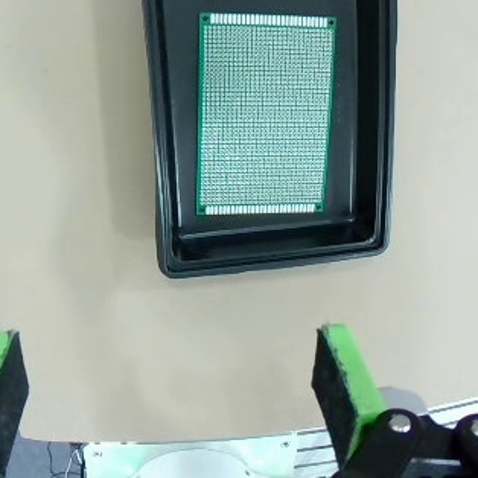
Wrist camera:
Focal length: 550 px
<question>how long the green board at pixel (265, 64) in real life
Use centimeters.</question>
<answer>roughly 11.8 centimetres</answer>
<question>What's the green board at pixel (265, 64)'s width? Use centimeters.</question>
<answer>roughly 8.0 centimetres</answer>
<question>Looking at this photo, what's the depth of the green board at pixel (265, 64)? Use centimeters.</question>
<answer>roughly 30.6 centimetres</answer>
